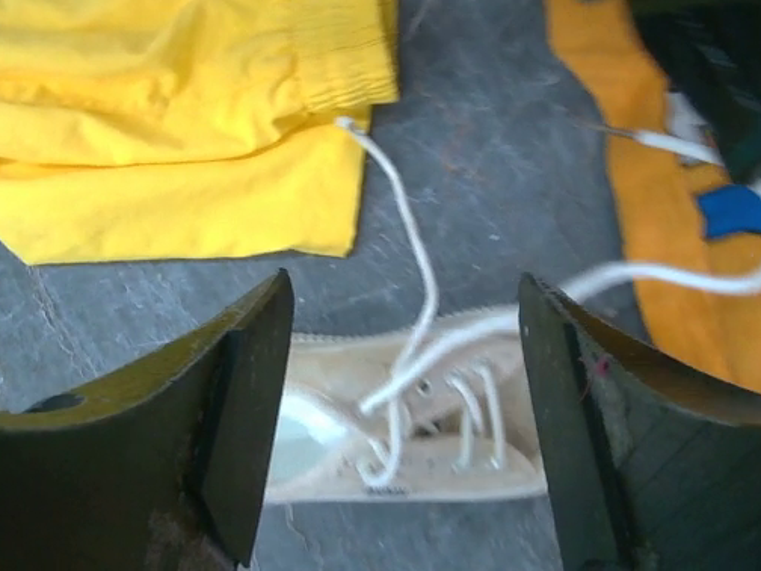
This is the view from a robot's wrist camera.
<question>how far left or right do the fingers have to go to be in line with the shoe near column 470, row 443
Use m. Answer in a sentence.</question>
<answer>The side-to-side move that centers the gripper on the shoe near column 470, row 443 is 0.029 m to the right.</answer>
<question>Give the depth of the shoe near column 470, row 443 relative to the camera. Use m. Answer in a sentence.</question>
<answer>Seen from the camera, the shoe near column 470, row 443 lies at a depth of 0.275 m.</answer>
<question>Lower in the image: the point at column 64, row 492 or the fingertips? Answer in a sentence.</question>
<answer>In the image, the point at column 64, row 492 appears lower than the fingertips.</answer>
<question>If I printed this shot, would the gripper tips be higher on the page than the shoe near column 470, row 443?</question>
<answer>Yes.</answer>
